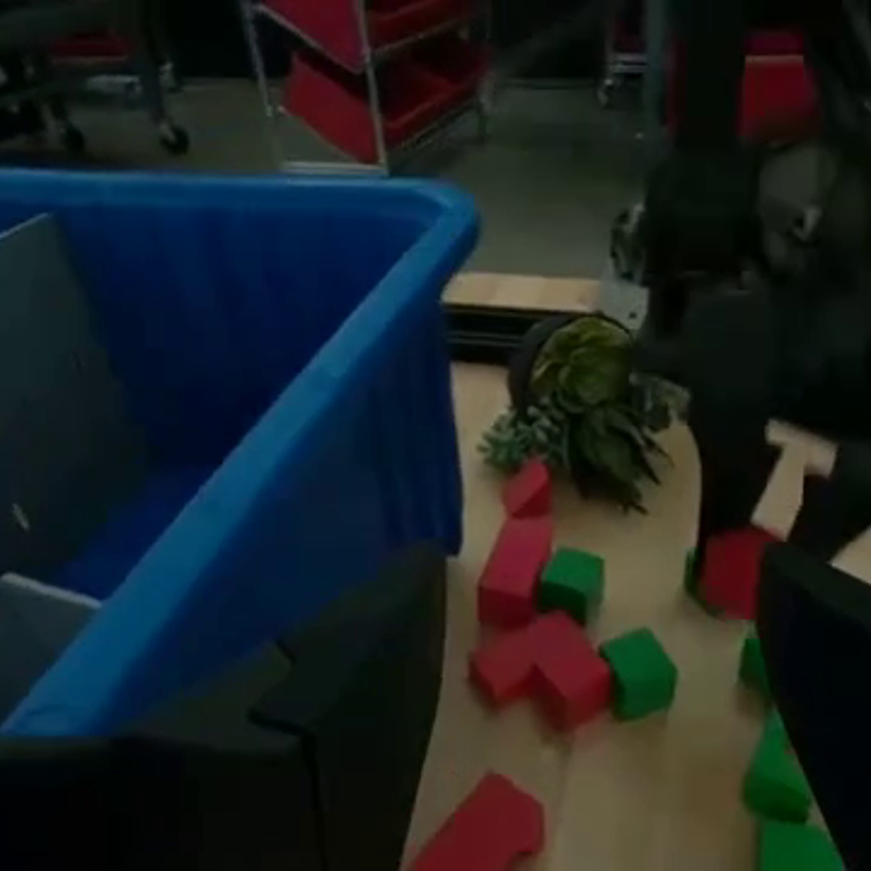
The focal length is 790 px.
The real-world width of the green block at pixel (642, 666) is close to 0.03m.
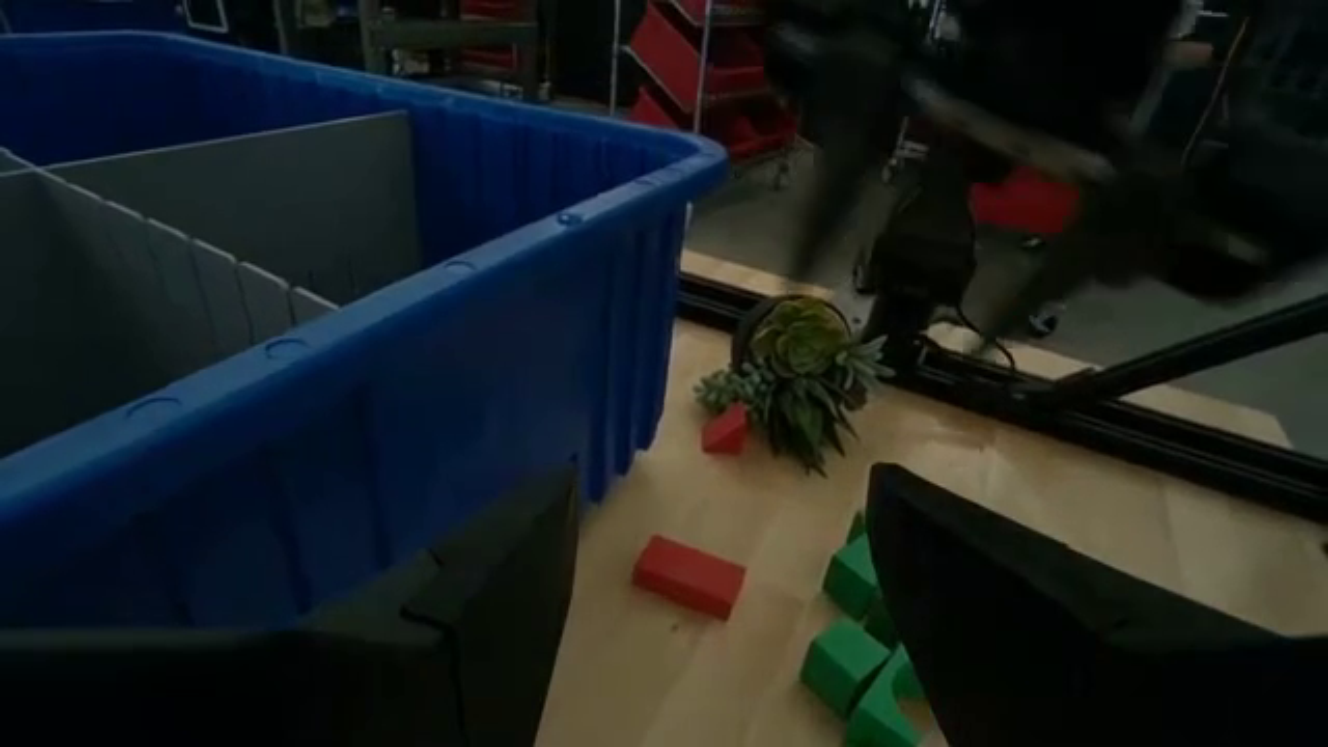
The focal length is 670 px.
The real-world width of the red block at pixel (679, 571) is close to 0.03m.
